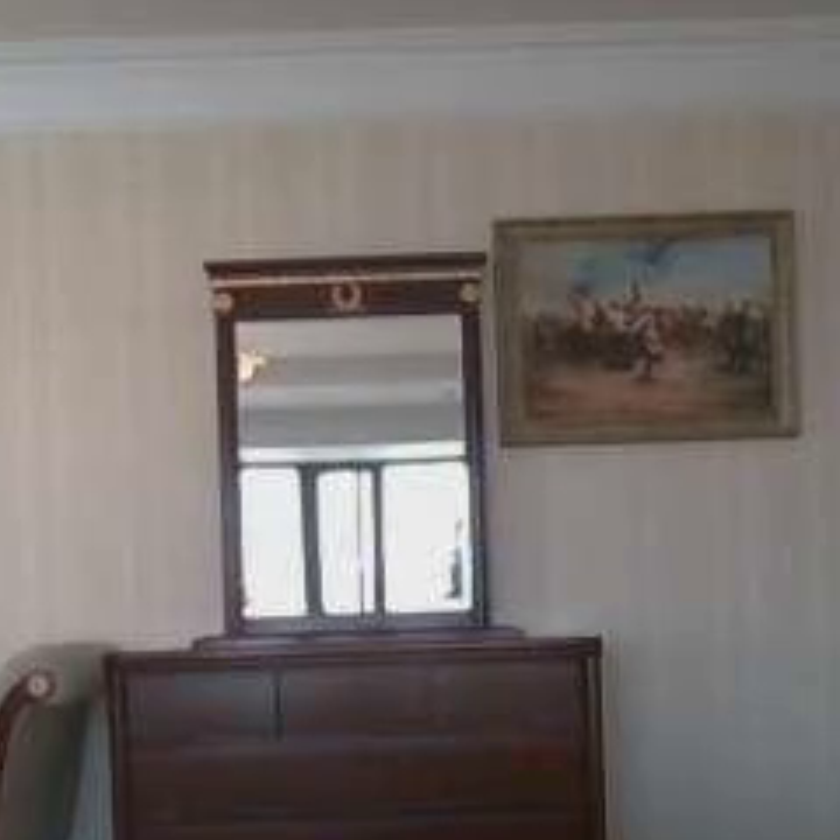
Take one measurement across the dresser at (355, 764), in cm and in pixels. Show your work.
Real size ≈ 113.5 cm
Endpoints: (112, 775), (601, 754)
Size in the image = √((601 - 112)² + (775 - 754)²) = 489 px
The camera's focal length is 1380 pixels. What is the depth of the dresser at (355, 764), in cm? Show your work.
Distance from the camera = focal length × real size / size in the image = 1380 × 113.5 / 489 = 320.3 cm
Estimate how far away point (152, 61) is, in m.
3.664
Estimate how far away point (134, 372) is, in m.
3.673
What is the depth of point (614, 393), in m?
3.668
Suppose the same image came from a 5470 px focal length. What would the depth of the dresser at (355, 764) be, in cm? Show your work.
Distance from the camera = focal length × real size / size in the image = 5470 × 113.5 / 489 = 1269.6 cm
